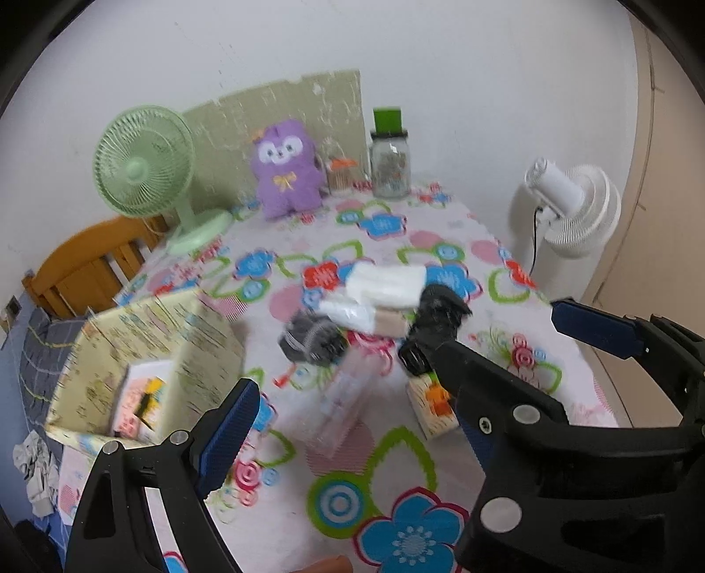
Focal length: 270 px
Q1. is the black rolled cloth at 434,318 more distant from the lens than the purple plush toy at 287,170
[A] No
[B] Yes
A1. [A] No

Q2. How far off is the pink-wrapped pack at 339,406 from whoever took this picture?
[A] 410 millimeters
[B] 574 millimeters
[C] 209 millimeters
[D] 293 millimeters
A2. [C] 209 millimeters

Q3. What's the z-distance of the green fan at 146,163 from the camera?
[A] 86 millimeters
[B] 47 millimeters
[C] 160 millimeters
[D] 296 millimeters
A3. [D] 296 millimeters

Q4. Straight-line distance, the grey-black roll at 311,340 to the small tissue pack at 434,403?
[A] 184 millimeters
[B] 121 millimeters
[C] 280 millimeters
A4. [B] 121 millimeters

